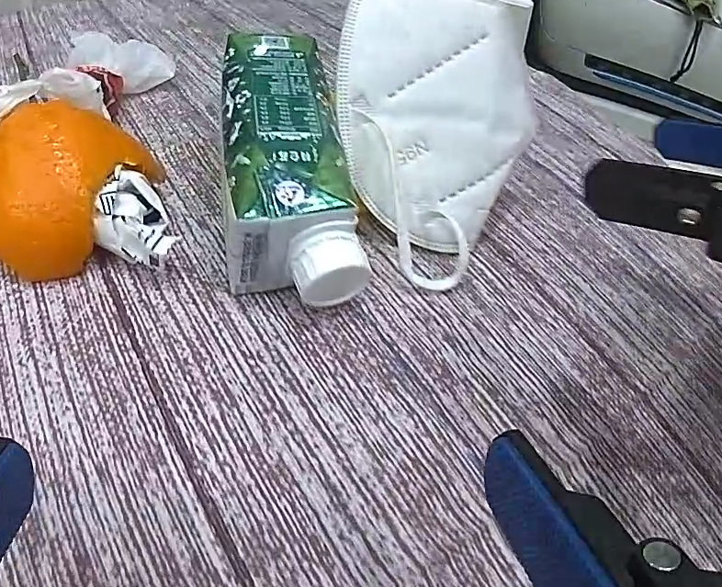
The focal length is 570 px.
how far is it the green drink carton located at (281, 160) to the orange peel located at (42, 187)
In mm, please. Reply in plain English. Looks like 96 mm.
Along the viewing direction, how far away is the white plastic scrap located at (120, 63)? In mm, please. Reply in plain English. About 303 mm from the camera.
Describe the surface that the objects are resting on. The objects rest on a tabletop with a streaky, wood-grain look.
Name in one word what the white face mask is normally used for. Protection
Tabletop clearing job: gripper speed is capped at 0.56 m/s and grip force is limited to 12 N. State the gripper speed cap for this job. The gripper speed is capped at 0.56 m/s.
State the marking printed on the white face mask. The text "N95"
